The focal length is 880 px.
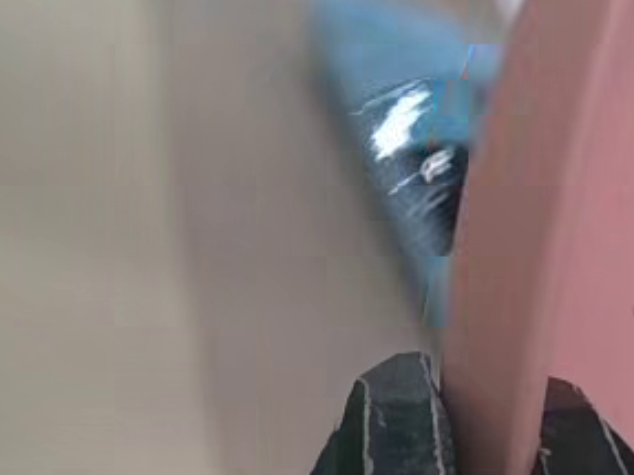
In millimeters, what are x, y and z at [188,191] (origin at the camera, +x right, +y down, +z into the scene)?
(-51, -18, 355)

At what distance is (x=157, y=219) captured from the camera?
0.333m

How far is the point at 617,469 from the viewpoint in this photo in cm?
6.8

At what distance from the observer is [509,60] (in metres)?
0.085

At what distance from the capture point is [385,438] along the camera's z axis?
71mm

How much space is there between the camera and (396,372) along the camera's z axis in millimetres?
82

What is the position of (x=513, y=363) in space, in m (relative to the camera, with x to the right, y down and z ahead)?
(0.016, 0.010, 0.071)

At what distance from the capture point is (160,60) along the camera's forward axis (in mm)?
375

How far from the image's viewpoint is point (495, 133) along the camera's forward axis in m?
0.082

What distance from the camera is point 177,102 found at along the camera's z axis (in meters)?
0.373

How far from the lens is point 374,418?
0.241 feet
